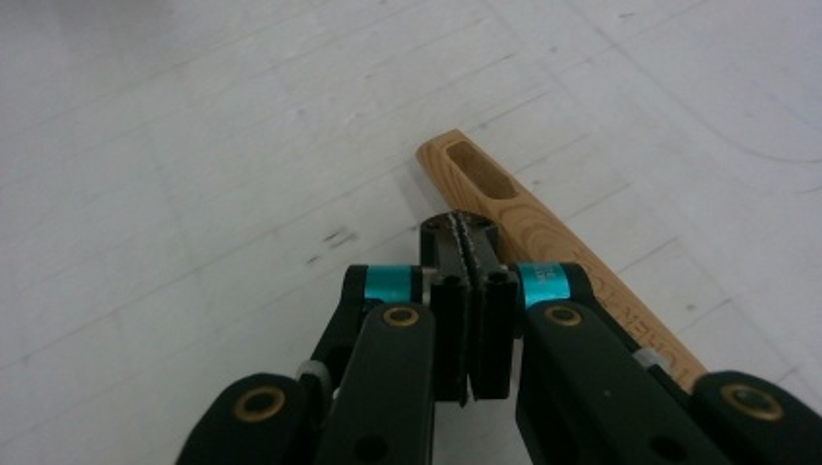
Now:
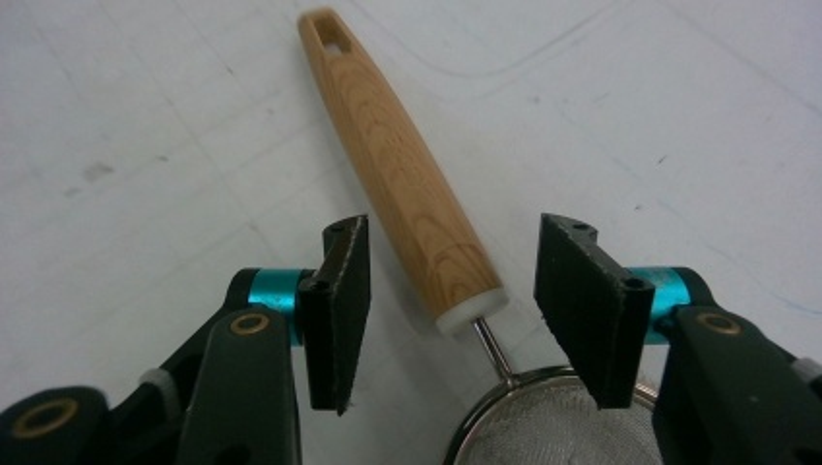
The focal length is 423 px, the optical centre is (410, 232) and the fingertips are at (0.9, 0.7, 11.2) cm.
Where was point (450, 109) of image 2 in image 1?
[765, 204]
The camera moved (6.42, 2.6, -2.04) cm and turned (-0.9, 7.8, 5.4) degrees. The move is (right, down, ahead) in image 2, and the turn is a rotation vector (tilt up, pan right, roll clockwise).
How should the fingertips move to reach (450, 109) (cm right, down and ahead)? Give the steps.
Match in image 1: (765, 204)
Lens distortion: small
Corrected for the turn = (765, 204) rotated by (0.9, -7.8, -5.4) degrees = (673, 173)
Shift in x = 673 - 450 = 223 px
Pixels from centre = 673 - 410 = 263 px
Depth = (focal length * move right - pixels from centre * move ahead) / shift = (423 * 6.42 - 263 * (-2.04)) / 223 = (2715.66 - (-536.52)) / 223 = 3252.18 / 223 = 14.6 cm
Right of the camera = (x - centre x) * depth / focal length = (450 - 410) * 14.6 / 423 = 1.4 cm
Down from the camera = (y - centre y) * depth / focal length = (109 - 232) * 14.6 / 423 = -4.2 cm
Offset = (right, down, depth) - fingertips = (1.4, -4.2, 14.6) - (0.9, 0.7, 11.2) = (0.5, -4.9, 3.4) cm
Between the fingers? no
